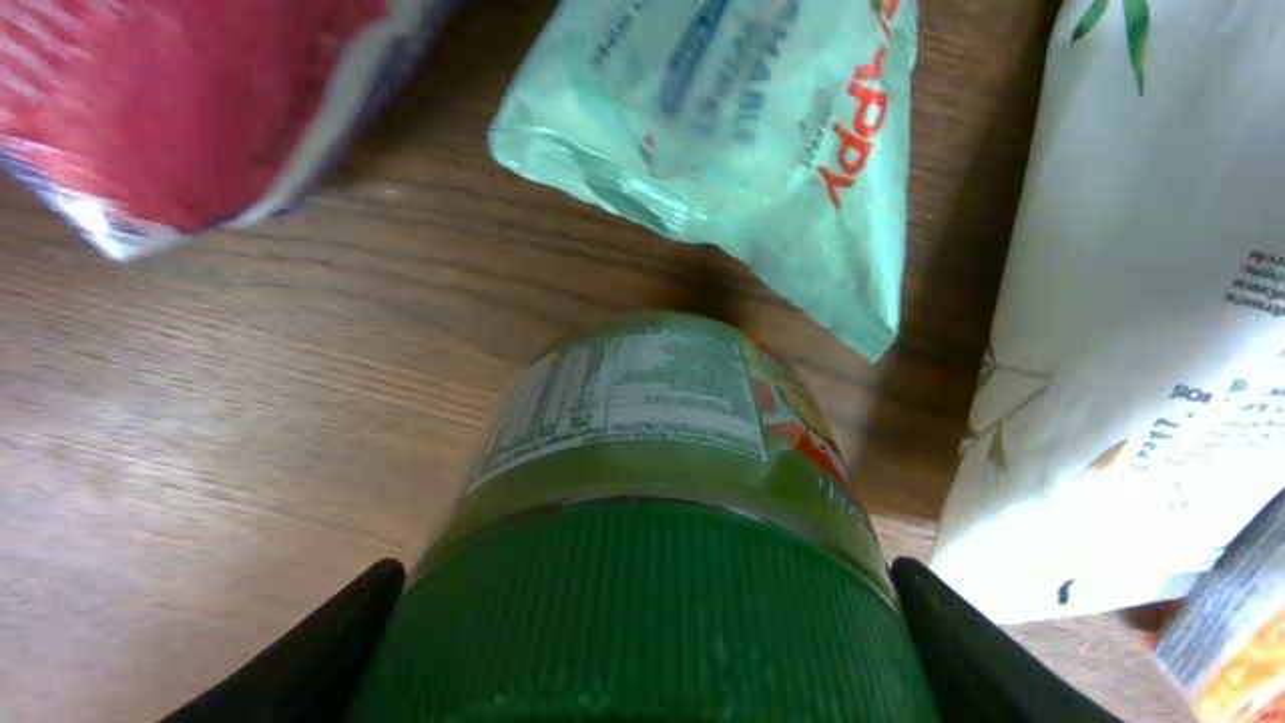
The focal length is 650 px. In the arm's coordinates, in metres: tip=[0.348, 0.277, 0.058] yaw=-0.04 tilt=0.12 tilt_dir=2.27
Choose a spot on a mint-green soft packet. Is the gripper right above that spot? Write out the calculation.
Mint-green soft packet: at (707, 113)
Spot straight below the gripper: (659, 413)
Error right in the picture ≈ 0.008 m
Error up in the picture ≈ 0.066 m
Picture right, in the arm's axes = (cos(yaw), sin(yaw)) = (cos(-0.04), sin(-0.04)) = (0.999, -0.040)
Picture up, in the arm's axes = (-sin(yaw), cos(yaw)) = (0.040, 0.999)
Move = error right · picture right + error up · picture up = 0.008 · (0.999, -0.040) + 0.066 · (0.040, 0.999) = (0.011, 0.066) m
New position = tip + move = (0.348, 0.277) + (0.011, 0.066) = (0.359, 0.343) m
Distance to move = √(0.011² + 0.066²) = 0.067 m
Lined up (within 0.02 m)? 0.067 ≥ 0.02, so no
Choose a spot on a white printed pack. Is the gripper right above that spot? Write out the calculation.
White printed pack: at (1121, 464)
Spot straight below the gripper: (659, 413)
Error right in the picture ≈ 0.081 m
Error up in the picture ≈ 0.011 m (measured parallel to the ground, though from here the point appears below the landing spot)
Picture right, in the arm's axes = (cos(yaw), sin(yaw)) = (cos(-0.04), sin(-0.04)) = (0.999, -0.040)
Picture up, in the arm's axes = (-sin(yaw), cos(yaw)) = (0.040, 0.999)
Move = error right · picture right + error up · picture up = 0.081 · (0.999, -0.040) + 0.011 · (0.040, 0.999) = (0.081, 0.008) m
New position = tip + move = (0.348, 0.277) + (0.081, 0.008) = (0.429, 0.285) m
Distance to move = √(0.081² + 0.008²) = 0.081 m
Lined up (within 0.02 m)? 0.081 ≥ 0.02, so no
